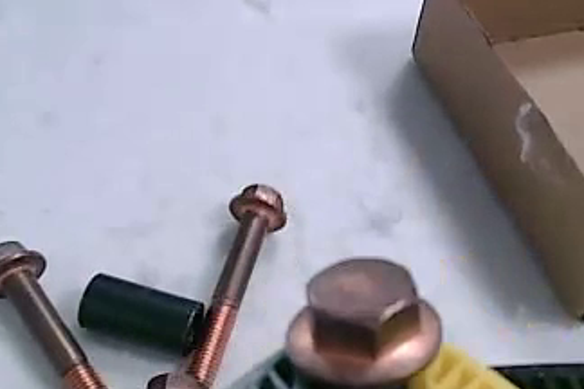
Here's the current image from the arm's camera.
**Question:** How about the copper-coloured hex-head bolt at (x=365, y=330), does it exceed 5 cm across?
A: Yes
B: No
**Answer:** B: No

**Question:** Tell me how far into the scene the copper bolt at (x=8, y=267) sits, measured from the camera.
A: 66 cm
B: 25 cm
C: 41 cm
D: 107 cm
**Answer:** B: 25 cm

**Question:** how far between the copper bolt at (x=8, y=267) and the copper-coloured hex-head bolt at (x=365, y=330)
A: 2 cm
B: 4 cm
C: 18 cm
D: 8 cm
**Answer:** C: 18 cm

